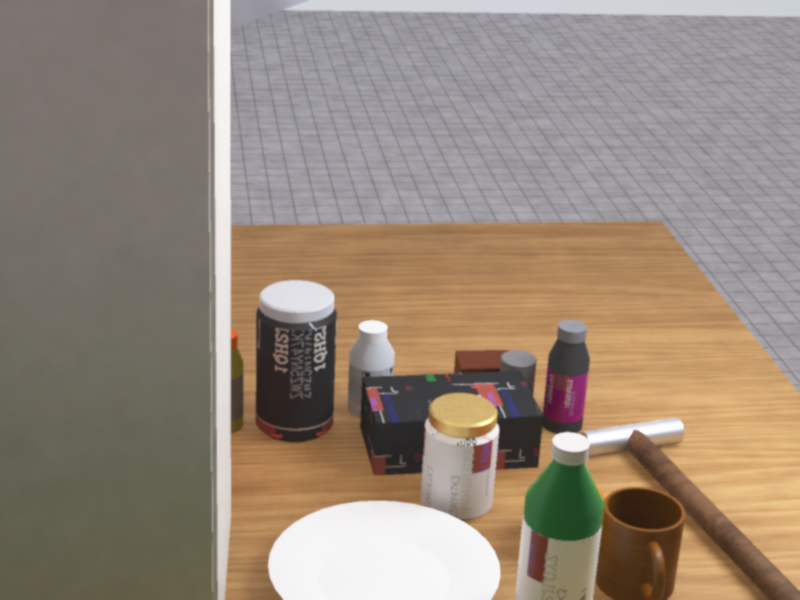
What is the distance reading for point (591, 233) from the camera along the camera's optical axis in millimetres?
2078

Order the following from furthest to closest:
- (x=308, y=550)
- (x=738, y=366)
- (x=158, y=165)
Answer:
(x=738, y=366)
(x=308, y=550)
(x=158, y=165)

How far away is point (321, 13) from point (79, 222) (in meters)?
4.863

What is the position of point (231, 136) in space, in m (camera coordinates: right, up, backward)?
(-0.500, 0.485, -4.327)

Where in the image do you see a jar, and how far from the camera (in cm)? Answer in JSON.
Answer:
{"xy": [295, 361], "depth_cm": 146.5}

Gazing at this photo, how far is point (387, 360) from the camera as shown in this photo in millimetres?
1541

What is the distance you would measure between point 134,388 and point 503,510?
1.615 ft

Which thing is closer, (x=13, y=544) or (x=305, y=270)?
(x=13, y=544)

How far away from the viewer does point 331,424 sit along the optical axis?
1530mm

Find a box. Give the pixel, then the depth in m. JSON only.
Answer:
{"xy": [407, 416], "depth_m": 1.447}

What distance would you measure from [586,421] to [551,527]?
1.363 ft

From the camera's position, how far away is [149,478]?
107.5cm

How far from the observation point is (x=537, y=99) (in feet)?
15.798

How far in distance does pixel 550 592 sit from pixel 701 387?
0.533 metres

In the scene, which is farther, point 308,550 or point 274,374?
point 274,374

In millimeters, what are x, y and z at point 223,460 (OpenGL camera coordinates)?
(-145, -132, -1195)

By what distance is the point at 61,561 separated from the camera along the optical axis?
43.32 inches

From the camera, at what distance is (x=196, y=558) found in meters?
1.107

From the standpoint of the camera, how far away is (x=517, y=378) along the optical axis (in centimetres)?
153.2
